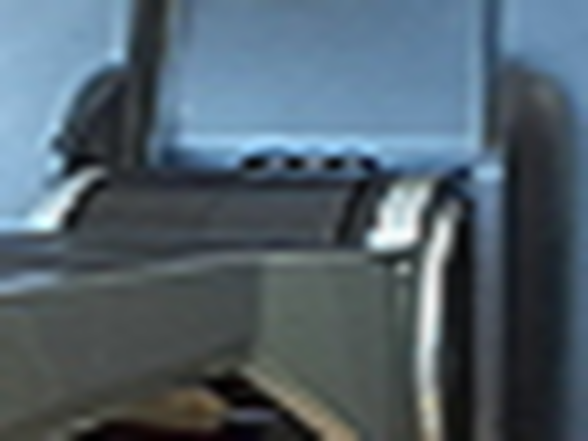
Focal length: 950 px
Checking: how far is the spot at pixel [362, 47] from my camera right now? 0.483 m.
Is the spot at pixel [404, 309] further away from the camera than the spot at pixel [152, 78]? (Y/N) N.
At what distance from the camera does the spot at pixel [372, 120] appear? 0.476 m.
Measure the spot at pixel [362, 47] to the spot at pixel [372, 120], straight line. 0.040 m.
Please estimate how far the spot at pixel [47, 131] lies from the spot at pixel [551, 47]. 0.273 m.
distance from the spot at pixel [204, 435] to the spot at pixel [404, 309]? 0.083 m.
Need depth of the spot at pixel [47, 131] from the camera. 0.519 m.
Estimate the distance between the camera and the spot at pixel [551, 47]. 0.403 m.
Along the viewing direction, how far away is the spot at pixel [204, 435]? 0.287 m.
